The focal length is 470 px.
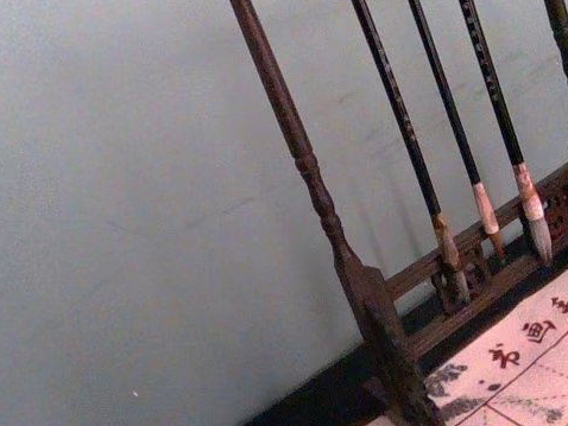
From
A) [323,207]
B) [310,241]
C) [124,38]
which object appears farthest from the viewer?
[310,241]

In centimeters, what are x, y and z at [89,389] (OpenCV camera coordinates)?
(-15.4, 14.0, 38.0)

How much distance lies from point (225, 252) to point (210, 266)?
0.054ft

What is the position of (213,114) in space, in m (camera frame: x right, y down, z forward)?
(-0.055, -0.077, 0.363)

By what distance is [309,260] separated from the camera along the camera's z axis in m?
0.419

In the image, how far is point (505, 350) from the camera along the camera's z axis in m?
0.284

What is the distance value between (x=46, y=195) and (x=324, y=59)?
0.239 meters

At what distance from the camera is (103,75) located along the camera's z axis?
0.331m

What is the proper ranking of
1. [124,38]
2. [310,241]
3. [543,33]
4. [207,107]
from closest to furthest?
[124,38], [207,107], [310,241], [543,33]

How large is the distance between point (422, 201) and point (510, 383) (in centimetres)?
20.9

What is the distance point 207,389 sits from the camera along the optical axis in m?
0.414

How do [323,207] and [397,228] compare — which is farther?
[397,228]

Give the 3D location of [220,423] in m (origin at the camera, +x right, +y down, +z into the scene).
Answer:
(-0.056, 0.186, 0.425)

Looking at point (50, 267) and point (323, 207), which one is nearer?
point (323, 207)

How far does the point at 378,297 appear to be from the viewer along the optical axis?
10.00 inches

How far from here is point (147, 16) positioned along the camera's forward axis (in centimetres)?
33.2

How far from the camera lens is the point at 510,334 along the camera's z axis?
29.3 cm

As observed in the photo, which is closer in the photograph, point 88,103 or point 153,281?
point 88,103

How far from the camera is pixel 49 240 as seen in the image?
0.344 m

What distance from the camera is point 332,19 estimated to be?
0.378m

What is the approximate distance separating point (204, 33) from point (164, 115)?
0.069 metres

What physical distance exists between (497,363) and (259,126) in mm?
239

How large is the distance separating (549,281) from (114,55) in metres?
0.344
